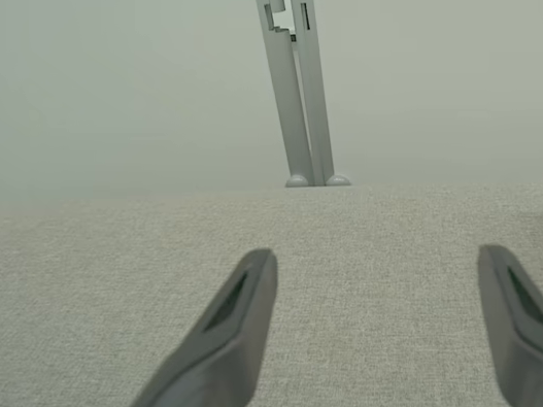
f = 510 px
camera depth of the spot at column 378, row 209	45.0 cm.
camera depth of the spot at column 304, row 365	29.9 cm.
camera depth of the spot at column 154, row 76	82.8 cm.
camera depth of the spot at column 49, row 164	95.8 cm.
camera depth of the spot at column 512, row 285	9.5 cm.
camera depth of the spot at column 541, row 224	38.3 cm.
